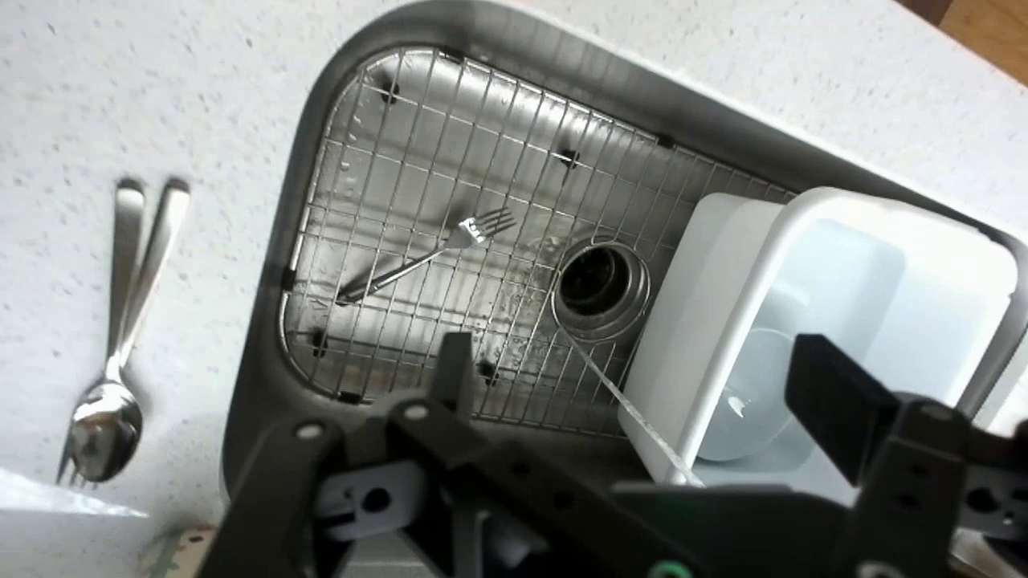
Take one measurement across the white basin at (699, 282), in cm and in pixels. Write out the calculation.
Actual size ~ 32.1 cm
Edges: (663, 287), (963, 391)
Size in the image = sqrt((963 - 663)**2 + (391 - 287)**2) = 318 px
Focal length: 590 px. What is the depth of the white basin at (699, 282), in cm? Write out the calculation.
Depth = focal length * actual size / size in the image = 590 * 32.1 / 318 = 59.6 cm
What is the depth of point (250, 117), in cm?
29.7
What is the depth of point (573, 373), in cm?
71.1
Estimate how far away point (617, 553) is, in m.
0.072
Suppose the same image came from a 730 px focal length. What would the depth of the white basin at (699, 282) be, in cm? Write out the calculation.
Depth = focal length * actual size / size in the image = 730 * 32.1 / 318 = 73.7 cm
